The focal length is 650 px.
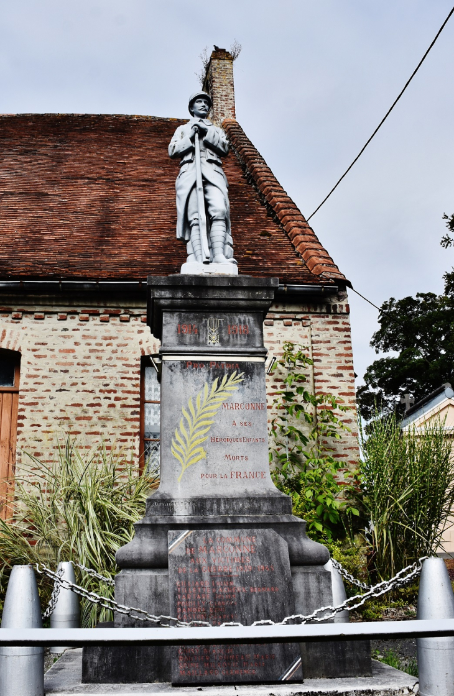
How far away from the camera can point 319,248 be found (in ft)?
34.6

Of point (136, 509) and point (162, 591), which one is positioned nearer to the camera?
point (162, 591)

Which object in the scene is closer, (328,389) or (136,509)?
(136,509)

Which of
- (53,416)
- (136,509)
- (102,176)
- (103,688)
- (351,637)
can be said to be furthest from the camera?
(102,176)

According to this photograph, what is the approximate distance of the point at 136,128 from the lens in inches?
595

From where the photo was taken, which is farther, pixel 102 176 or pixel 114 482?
pixel 102 176

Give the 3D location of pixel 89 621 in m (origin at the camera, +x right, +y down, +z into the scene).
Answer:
(-1.18, 2.35, 5.57)

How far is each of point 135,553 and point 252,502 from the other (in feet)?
2.78

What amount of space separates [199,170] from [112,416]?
15.1 feet

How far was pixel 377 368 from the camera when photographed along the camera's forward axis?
1454 inches

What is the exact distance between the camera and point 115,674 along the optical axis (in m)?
3.60

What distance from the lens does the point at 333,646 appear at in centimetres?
377

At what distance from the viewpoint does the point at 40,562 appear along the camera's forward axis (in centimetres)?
646

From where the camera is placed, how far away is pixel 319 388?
9.51m

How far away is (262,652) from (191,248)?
127 inches

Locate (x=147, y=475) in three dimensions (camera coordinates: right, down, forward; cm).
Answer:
(-100, 160, 816)

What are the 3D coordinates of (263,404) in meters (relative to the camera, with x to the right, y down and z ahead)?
(0.26, 0.41, 4.62)

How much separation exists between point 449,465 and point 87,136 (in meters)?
10.6

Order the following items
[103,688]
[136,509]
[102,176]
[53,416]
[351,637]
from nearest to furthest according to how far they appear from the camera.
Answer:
[351,637] < [103,688] < [136,509] < [53,416] < [102,176]

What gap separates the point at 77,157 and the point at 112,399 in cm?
631

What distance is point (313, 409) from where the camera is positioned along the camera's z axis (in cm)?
948

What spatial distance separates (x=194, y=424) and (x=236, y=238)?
21.9 ft

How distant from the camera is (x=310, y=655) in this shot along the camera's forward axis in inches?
148
